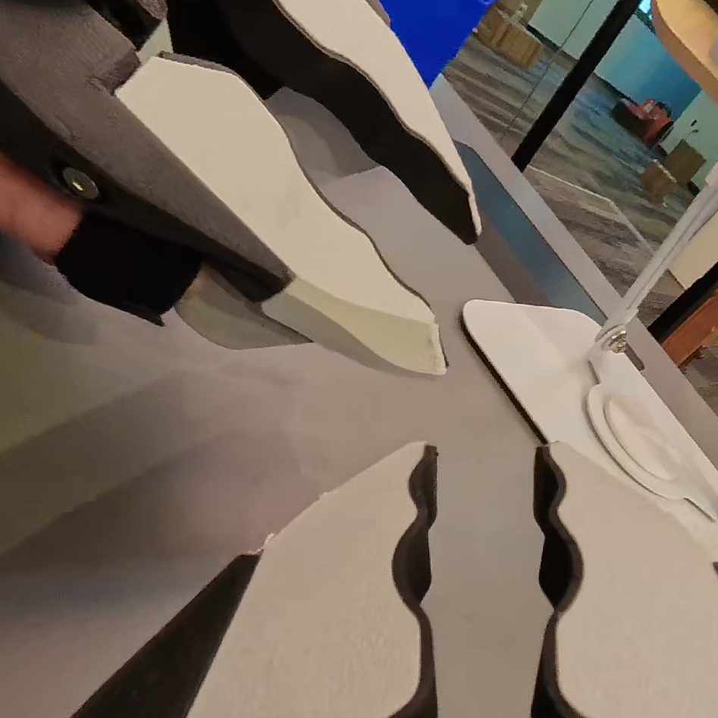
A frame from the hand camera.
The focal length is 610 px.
In camera coordinates, pixel (624,581) has a depth of 78 mm.
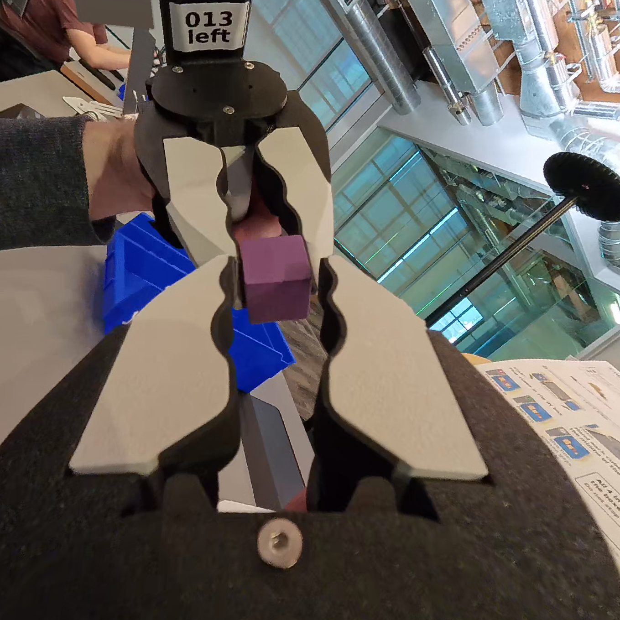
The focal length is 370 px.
In camera coordinates, pixel (170,412) has a depth of 70 mm.
